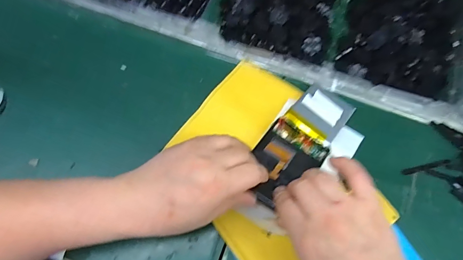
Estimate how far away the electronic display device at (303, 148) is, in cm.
34.9
